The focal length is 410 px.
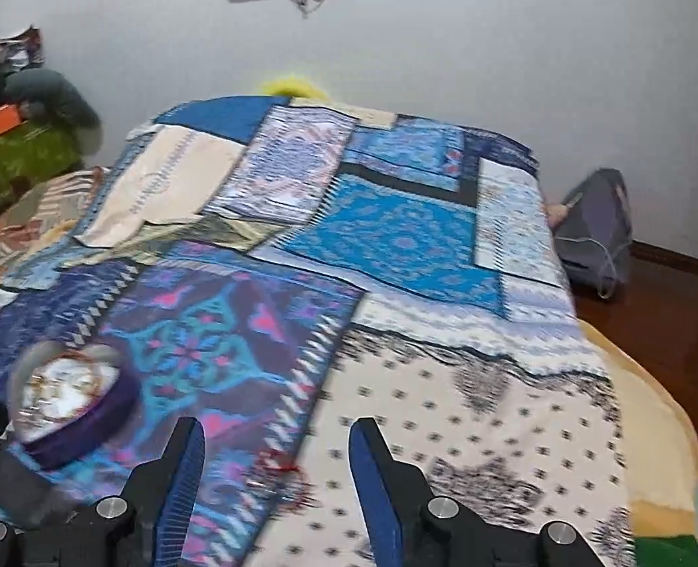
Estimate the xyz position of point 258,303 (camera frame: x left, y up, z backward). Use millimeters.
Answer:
(71, -15, -317)

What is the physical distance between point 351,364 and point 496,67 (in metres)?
1.292

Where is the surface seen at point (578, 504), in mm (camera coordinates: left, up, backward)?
(-134, -115, -178)

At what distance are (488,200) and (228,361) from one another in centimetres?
49.2

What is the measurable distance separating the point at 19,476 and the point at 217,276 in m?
0.230

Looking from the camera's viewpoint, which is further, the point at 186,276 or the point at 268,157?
the point at 268,157

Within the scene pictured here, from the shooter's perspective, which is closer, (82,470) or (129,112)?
(82,470)

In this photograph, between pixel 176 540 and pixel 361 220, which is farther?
pixel 361 220

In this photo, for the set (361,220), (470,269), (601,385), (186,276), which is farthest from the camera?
(361,220)

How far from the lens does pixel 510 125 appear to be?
1.293 meters

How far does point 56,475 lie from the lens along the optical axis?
195 mm

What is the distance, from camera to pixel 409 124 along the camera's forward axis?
718 millimetres

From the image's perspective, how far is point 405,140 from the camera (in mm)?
677

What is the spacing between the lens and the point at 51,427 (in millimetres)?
198

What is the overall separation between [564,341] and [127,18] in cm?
167.4

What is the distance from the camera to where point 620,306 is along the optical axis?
1209mm

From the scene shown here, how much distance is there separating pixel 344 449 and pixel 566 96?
142.8 cm

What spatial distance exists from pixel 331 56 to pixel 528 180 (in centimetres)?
90.9

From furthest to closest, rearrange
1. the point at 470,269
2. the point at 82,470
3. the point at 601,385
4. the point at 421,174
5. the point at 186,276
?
the point at 421,174, the point at 470,269, the point at 186,276, the point at 601,385, the point at 82,470

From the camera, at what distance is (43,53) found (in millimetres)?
1221

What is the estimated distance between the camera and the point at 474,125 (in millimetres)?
1321

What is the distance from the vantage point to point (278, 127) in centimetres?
70.4

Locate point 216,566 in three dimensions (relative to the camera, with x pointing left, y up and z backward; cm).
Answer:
(6.6, -15.3, -17.5)
